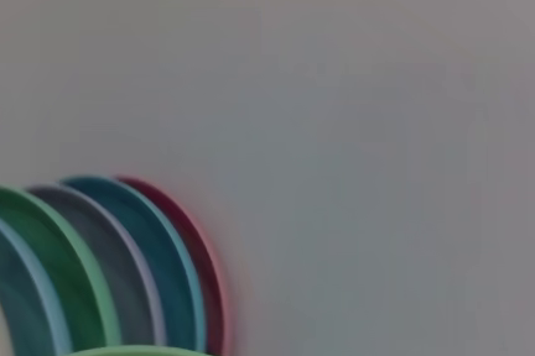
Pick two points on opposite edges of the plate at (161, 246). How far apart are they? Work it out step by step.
Physical size ≈ 13.3 cm
Opposite edges: (101, 178), (205, 337)
Size in pixels = sqrt((205 - 101)^2 + (337 - 178)^2) = 190 px
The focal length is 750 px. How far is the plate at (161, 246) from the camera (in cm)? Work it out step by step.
Depth = focal length * physical size / size in pixels = 750 * 13.3 / 190 = 52.5 cm
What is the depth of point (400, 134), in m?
0.422
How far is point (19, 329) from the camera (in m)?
0.405
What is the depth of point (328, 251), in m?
0.464
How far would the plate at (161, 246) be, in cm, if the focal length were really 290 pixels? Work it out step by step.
Depth = focal length * physical size / size in pixels = 290 * 13.3 / 190 = 20.3 cm
